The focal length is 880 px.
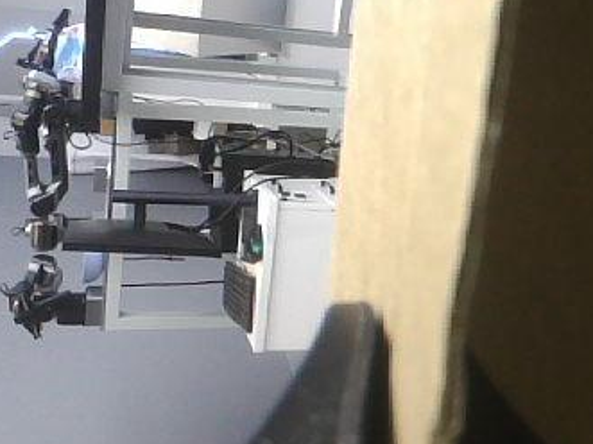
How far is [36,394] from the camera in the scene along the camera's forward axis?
88.60 inches

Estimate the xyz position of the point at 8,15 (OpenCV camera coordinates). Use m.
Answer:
(-0.934, -0.679, 2.954)

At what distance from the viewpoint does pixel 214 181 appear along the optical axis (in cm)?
194.6

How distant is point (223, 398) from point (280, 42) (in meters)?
0.931

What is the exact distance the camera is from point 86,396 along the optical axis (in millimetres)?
2275

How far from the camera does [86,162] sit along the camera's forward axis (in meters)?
2.026

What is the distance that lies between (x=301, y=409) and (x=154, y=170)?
1.895 metres

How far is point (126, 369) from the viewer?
2387 millimetres

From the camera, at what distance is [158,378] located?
7.815 ft

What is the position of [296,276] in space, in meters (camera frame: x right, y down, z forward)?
(0.001, 0.098, 1.629)

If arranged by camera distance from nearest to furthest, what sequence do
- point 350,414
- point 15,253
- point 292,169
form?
point 350,414 → point 292,169 → point 15,253

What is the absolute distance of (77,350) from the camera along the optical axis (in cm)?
242.4

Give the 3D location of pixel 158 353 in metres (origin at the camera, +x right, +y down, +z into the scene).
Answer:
(-0.363, 0.347, 2.468)

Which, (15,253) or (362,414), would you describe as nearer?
(362,414)

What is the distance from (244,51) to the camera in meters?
2.101

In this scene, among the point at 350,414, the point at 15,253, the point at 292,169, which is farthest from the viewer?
the point at 15,253

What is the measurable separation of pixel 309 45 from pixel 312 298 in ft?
2.251

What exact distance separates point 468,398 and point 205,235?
1712mm

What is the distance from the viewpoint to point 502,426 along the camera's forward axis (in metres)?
0.085

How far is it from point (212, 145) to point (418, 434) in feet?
6.126

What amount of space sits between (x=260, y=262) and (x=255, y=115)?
0.334m

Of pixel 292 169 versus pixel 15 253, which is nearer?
pixel 292 169

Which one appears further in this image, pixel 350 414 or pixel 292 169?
pixel 292 169
